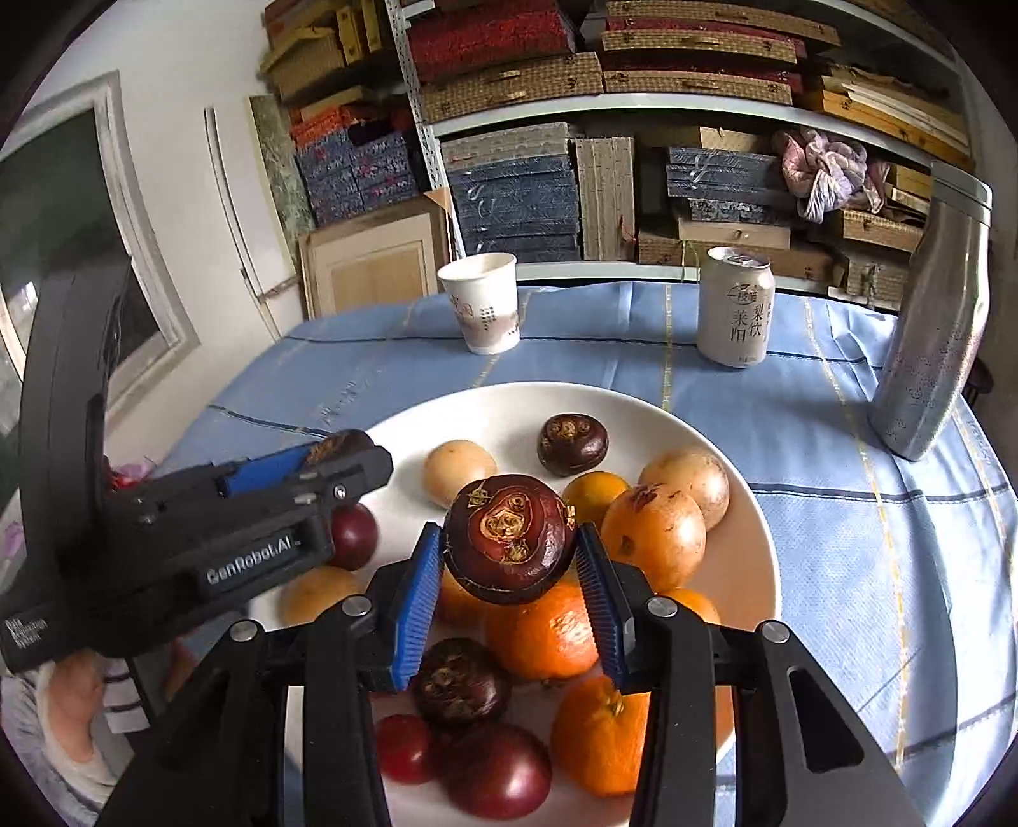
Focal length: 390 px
Q1. If objects were handed over in order from the top of the image to the bottom, which of the paper cup or the tan-orange fruit at [652, 527] would be handed over last?
A1. the tan-orange fruit

Q2. To shift a zoomed-in viewing window from the paper cup over to the tan-orange fruit at [652, 527], would the window move right or left?
A2. right

Q3. If you tore the picture into two strips with a vertical tear separating the tan-orange fruit at [652, 527] from the paper cup, which strip would the tan-orange fruit at [652, 527] be on, the right or left strip?
A3. right

